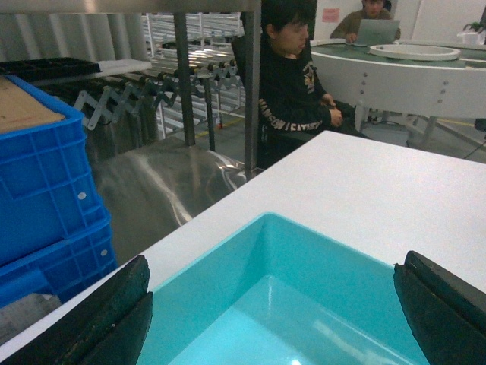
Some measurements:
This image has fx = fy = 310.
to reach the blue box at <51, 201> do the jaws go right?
no

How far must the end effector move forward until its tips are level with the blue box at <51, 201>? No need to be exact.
26 centimeters

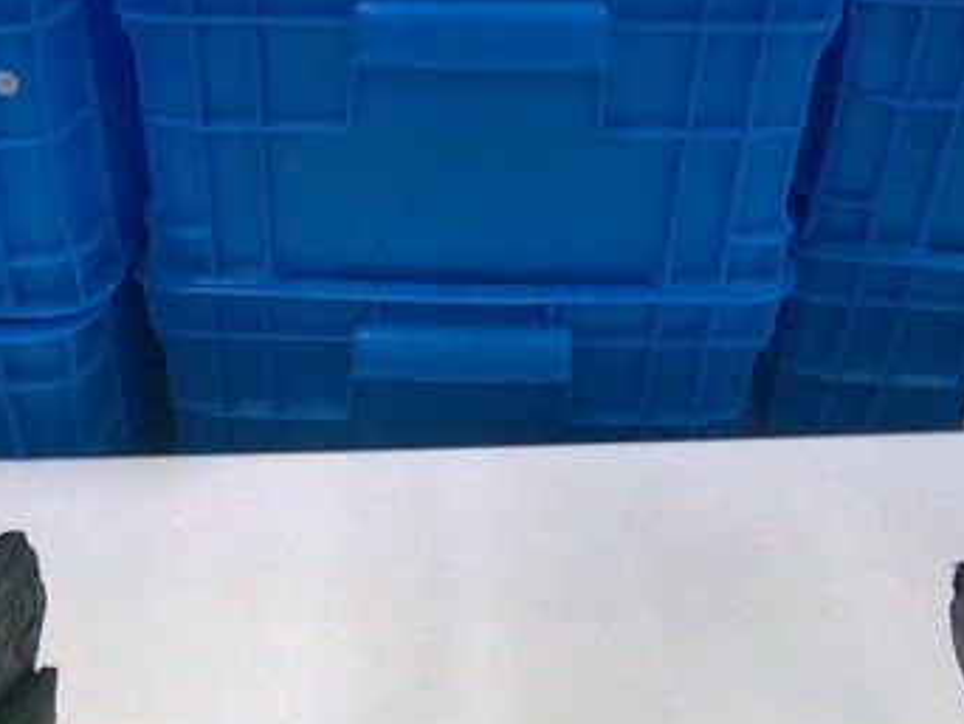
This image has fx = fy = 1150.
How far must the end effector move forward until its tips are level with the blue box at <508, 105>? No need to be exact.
38 centimeters

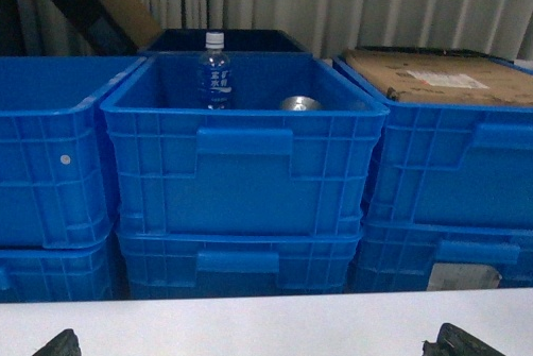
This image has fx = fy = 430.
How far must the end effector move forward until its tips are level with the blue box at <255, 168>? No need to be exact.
38 centimeters

